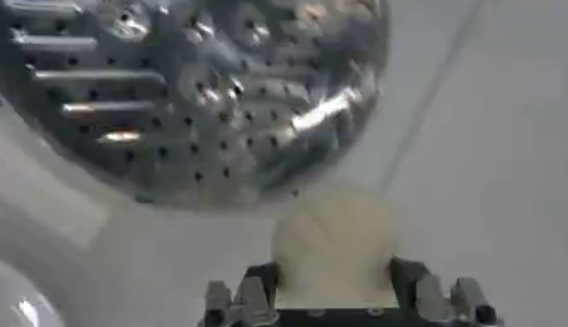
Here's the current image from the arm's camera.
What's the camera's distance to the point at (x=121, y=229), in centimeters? It's roughly 44.0 centimeters from the lens.
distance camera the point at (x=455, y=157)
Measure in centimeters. 54.2 centimeters from the camera.
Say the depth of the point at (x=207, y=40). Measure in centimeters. Maybe 34.1 centimeters.
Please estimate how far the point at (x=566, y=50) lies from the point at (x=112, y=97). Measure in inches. I'd say 21.8 inches.
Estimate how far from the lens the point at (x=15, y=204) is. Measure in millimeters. Roughly 239 millimeters from the viewpoint.
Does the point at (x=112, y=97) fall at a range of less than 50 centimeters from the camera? yes
